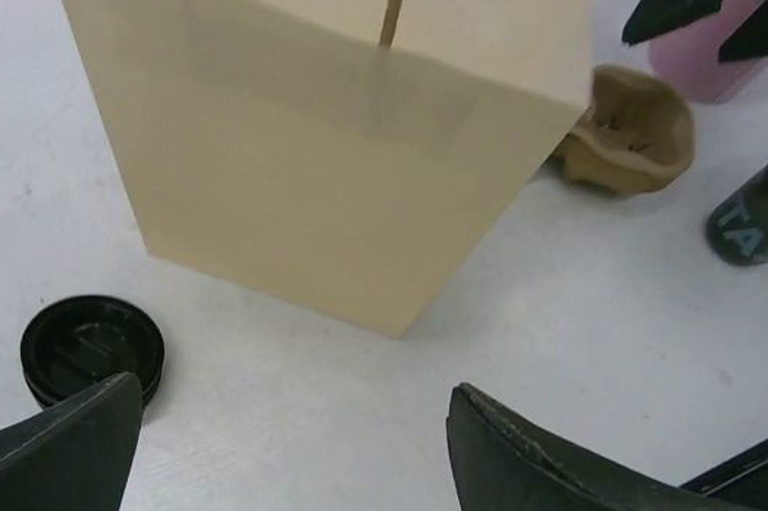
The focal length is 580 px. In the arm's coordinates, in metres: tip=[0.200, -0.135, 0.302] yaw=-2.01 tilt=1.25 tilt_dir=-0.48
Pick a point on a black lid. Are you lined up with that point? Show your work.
Black lid: at (81, 341)
Spot straight below the gripper: (255, 487)
Gap right in the picture: about -0.127 m
Gap up in the picture: about 0.092 m
Picture right, in the arm's axes = (cos(yaw), sin(yaw)) = (cos(-2.01), sin(-2.01)) = (-0.425, -0.905)
Picture up, in the arm's axes = (-sin(yaw), cos(yaw)) = (0.905, -0.425)
Move = gap right * picture right + gap up * picture up = -0.127 * (-0.425, -0.905) + 0.092 * (0.905, -0.425) = (0.137, 0.076) m
Target = tip + move = (0.200, -0.135) + (0.137, 0.076) = (0.337, -0.059) m
Length of the move = sqrt(0.137^2 + 0.076^2) = 0.157 m
Lined up (within 0.02 m)? 0.157 >= 0.02, so no
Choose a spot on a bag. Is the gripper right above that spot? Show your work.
Bag: at (309, 163)
Spot straight below the gripper: (255, 487)
Gap right in the picture: about 0.012 m
Gap up in the picture: about 0.134 m
Picture right, in the arm's axes = (cos(yaw), sin(yaw)) = (cos(-2.01), sin(-2.01)) = (-0.425, -0.905)
Picture up, in the arm's axes = (-sin(yaw), cos(yaw)) = (0.905, -0.425)
Move = gap right * picture right + gap up * picture up = 0.012 * (-0.425, -0.905) + 0.134 * (0.905, -0.425) = (0.116, -0.068) m
Target = tip + move = (0.200, -0.135) + (0.116, -0.068) = (0.316, -0.203) m
Length of the move = sqrt(0.116^2 + (-0.068)^2) = 0.134 m
Lined up (within 0.02 m)? 0.134 >= 0.02, so no
